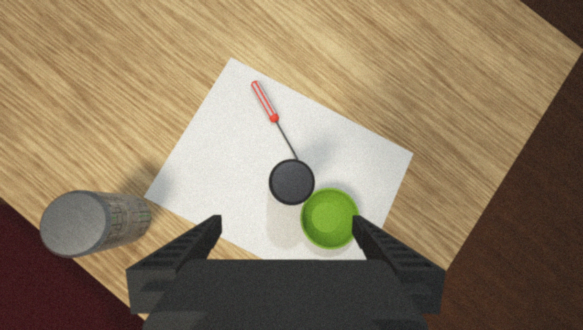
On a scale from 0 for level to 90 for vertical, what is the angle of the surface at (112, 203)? 90°
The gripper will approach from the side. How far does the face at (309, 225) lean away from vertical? 40°
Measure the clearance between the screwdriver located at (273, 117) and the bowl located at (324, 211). 2.4 inches
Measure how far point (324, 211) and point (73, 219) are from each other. 12.6 inches
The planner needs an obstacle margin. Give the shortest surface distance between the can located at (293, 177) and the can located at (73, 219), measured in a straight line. 7.0 inches
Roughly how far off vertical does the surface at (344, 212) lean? 43°
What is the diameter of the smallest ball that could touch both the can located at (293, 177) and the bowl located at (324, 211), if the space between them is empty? 0.3 inches
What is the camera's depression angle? 79°
